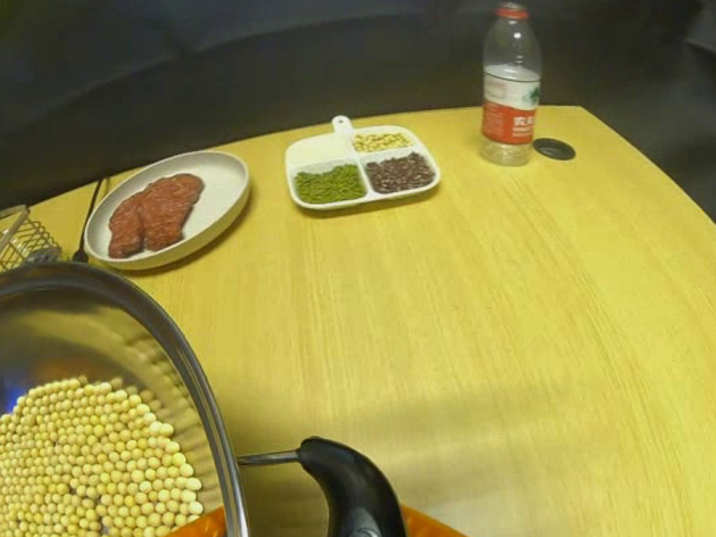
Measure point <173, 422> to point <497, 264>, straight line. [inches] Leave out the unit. 11.5
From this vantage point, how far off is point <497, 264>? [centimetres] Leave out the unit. 35.6
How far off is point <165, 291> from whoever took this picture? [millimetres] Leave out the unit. 386
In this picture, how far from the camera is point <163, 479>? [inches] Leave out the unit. 5.5
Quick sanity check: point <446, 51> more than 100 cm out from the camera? no
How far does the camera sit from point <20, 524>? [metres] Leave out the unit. 0.117
